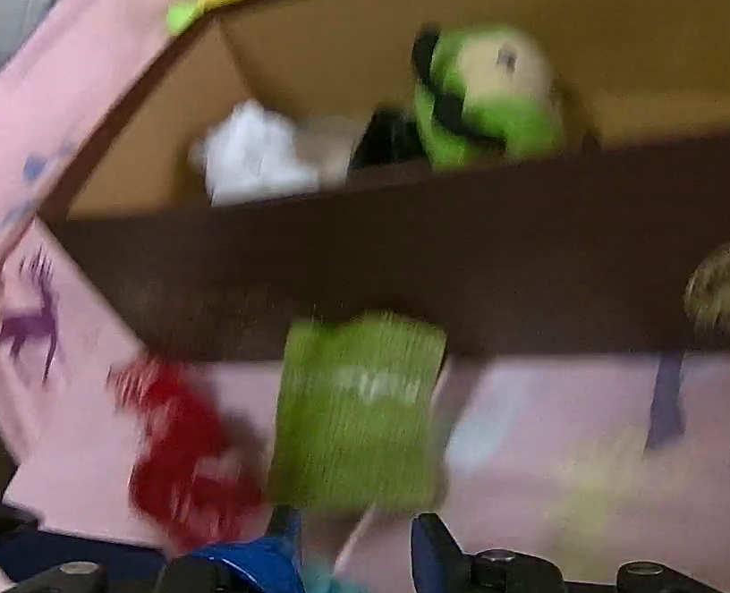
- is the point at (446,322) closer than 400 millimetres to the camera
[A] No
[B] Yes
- [B]
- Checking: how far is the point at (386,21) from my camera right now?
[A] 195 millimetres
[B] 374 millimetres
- [B]
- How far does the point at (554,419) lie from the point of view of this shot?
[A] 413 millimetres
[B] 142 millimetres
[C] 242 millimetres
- [C]
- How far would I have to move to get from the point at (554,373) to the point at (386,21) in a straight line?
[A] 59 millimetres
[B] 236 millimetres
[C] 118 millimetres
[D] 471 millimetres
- [B]
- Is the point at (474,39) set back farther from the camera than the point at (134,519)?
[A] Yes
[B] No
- [A]
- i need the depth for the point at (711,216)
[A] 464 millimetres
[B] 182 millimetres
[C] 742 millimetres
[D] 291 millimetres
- [B]
